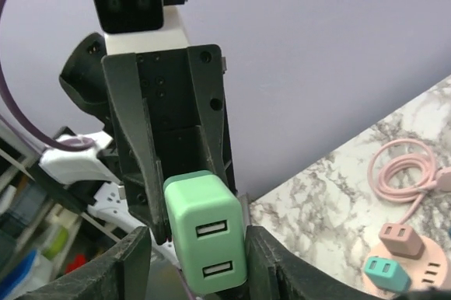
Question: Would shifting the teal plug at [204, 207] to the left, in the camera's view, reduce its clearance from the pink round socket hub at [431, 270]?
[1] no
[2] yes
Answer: 1

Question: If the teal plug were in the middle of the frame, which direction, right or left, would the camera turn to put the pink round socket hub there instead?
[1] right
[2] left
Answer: 1

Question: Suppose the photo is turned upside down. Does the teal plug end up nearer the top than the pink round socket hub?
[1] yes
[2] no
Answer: 2

